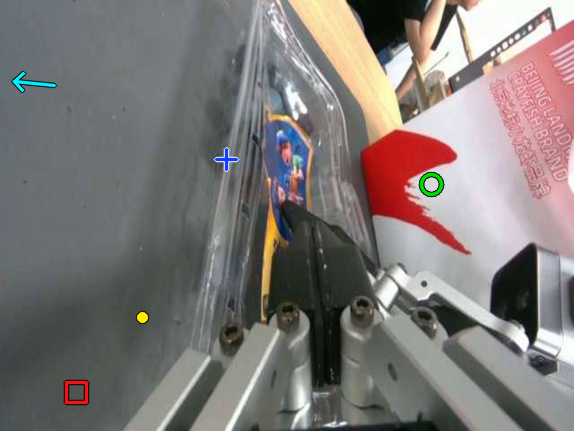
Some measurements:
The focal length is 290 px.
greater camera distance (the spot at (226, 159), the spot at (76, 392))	the spot at (226, 159)
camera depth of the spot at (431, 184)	29 centimetres
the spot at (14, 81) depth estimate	10 centimetres
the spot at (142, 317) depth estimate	11 centimetres
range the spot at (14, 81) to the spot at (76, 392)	8 centimetres
